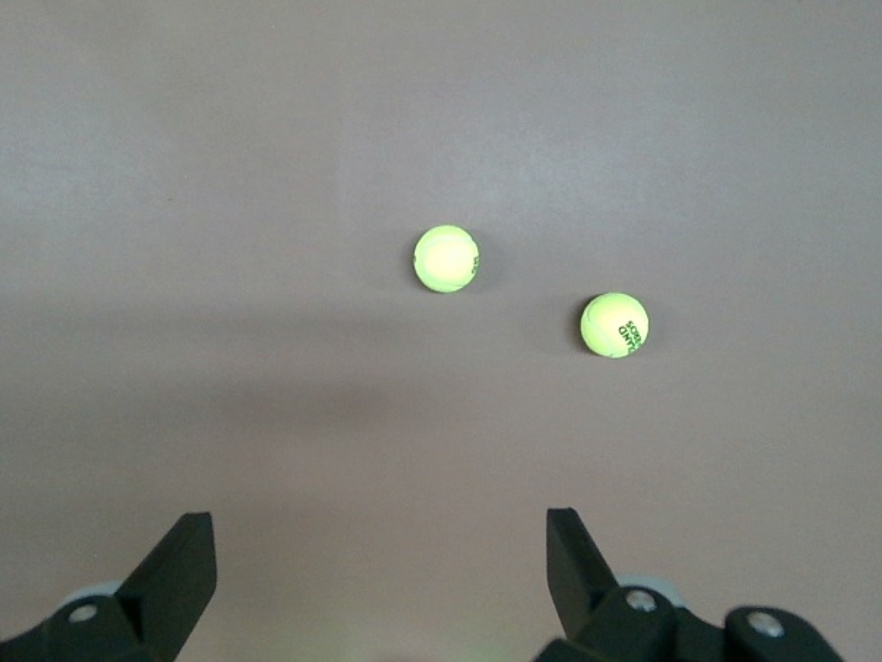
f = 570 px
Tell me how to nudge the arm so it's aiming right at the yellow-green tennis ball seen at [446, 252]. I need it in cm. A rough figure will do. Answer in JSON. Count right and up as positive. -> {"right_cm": 4, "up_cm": 7}
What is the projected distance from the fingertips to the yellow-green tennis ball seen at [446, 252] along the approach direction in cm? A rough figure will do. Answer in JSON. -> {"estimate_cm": 41}
